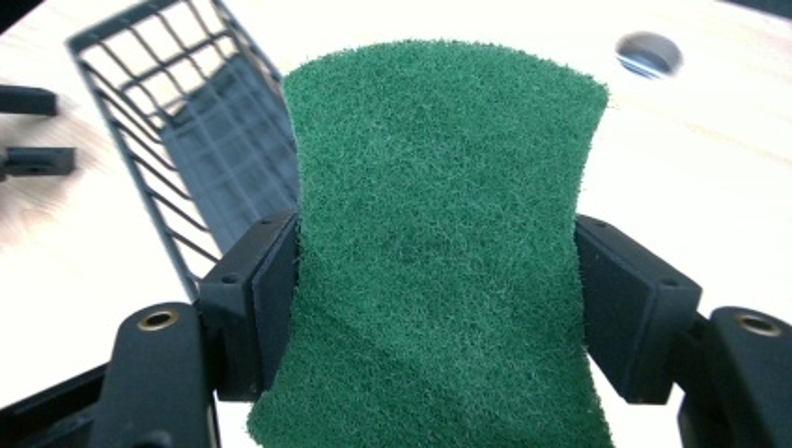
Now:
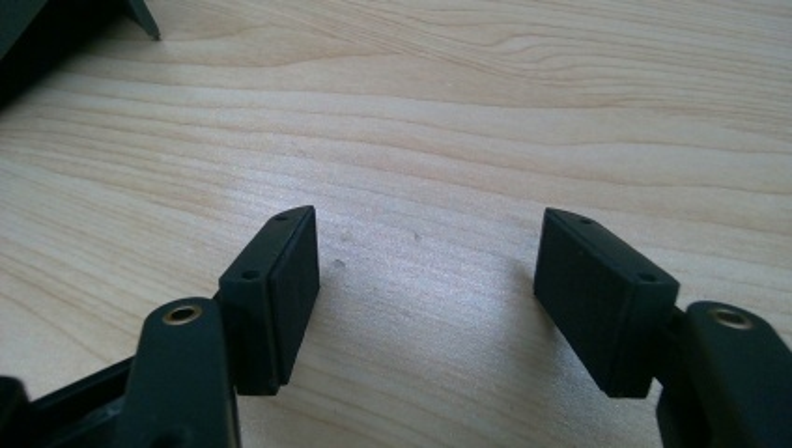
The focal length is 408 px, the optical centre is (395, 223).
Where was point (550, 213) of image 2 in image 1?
on the gripper
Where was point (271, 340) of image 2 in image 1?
on the gripper
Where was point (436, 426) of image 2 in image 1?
out of view
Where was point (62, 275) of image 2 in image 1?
out of view
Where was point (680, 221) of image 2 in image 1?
out of view
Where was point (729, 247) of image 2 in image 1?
out of view
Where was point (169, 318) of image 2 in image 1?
on the gripper
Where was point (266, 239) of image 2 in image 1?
on the gripper
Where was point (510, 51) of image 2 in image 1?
hidden
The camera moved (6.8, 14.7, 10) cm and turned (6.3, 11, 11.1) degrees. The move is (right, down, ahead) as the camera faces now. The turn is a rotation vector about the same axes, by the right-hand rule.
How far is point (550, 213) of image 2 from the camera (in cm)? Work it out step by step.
Same point in image 1: it moves with the camera, so can't triangulate
Depth ~ 8.9 cm
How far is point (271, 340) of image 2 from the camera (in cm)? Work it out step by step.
Same point in image 1: it moves with the camera, so can't triangulate
Depth ~ 6.7 cm
